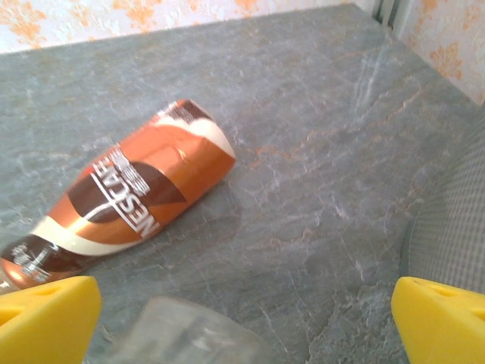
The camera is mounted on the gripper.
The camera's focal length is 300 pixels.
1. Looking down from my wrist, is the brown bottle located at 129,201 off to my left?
Yes
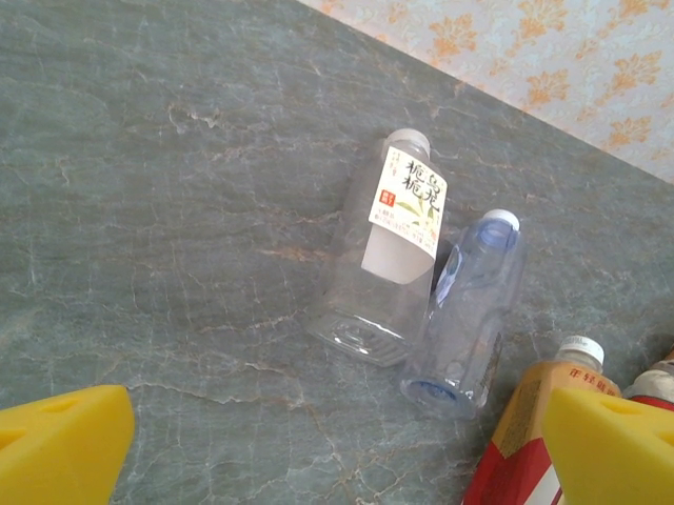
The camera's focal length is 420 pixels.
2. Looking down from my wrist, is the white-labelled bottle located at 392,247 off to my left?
No
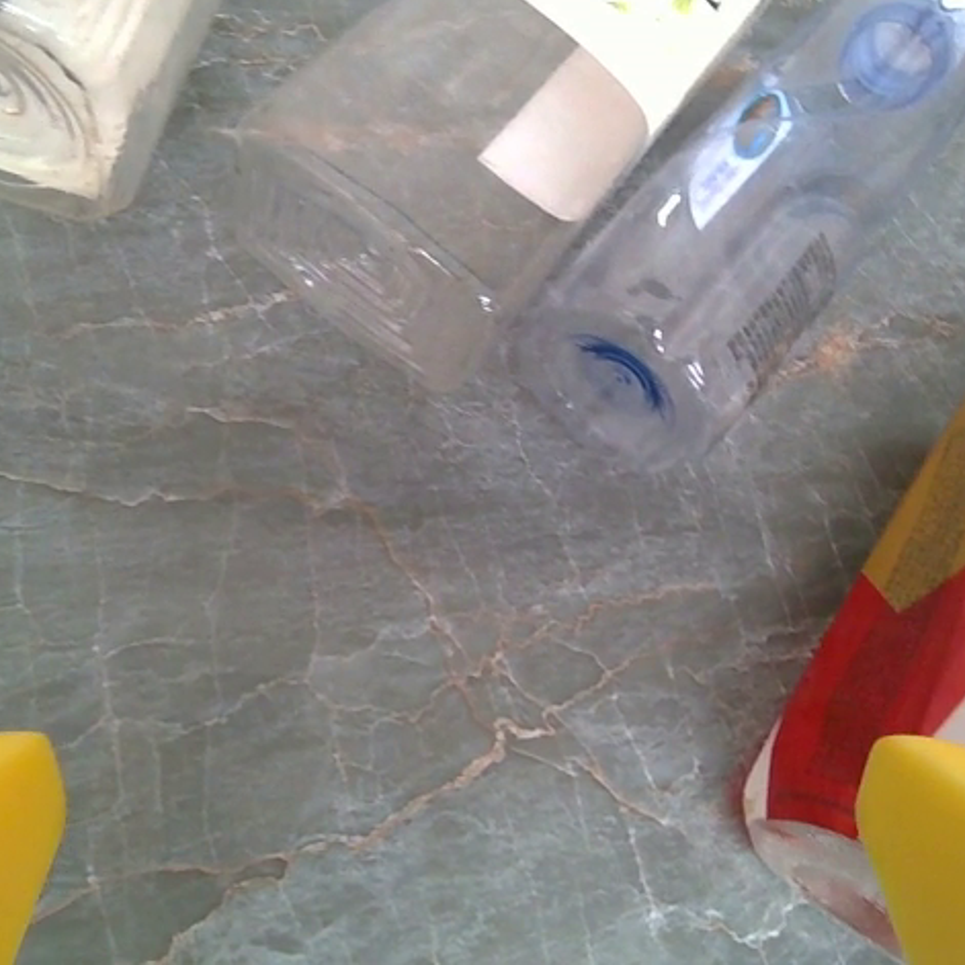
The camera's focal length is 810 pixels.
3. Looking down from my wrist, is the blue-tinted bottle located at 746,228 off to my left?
No
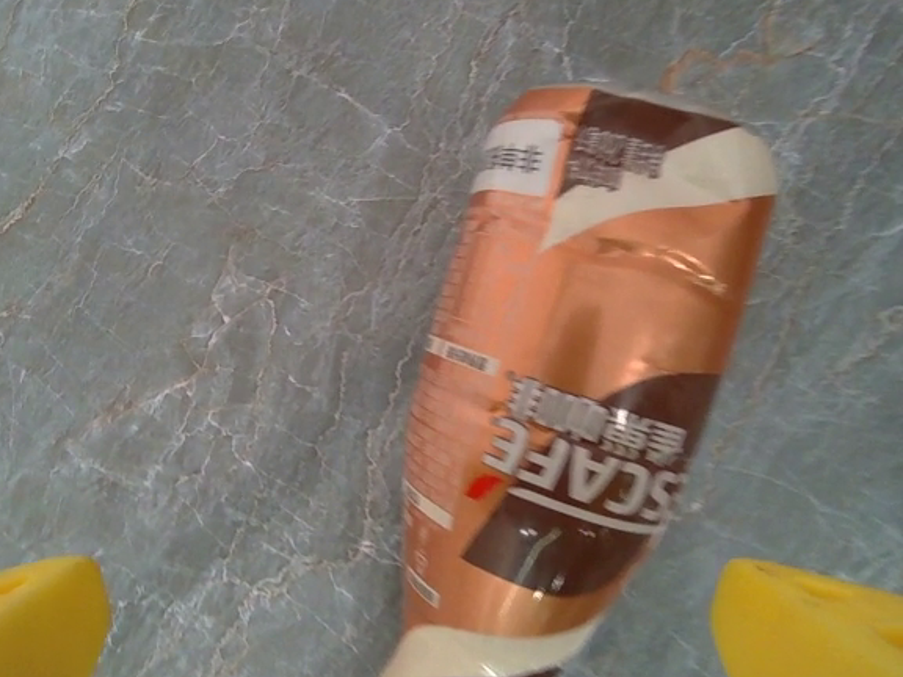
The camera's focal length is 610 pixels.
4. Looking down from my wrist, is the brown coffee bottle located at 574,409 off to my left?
No
